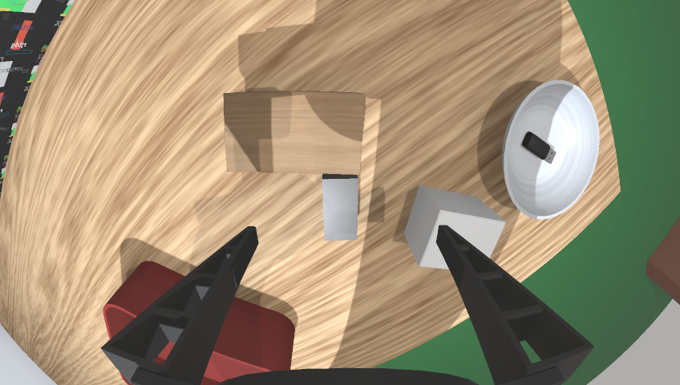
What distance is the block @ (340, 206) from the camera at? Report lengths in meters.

It's roughly 0.19 meters from the lens.

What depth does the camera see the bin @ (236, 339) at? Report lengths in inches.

About 8 inches.

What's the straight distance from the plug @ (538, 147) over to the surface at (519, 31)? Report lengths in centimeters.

Straight line: 10 centimeters.

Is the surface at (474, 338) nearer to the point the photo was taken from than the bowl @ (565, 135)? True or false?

false

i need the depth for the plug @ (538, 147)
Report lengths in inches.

About 8 inches from the camera.

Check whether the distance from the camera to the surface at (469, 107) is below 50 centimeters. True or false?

true

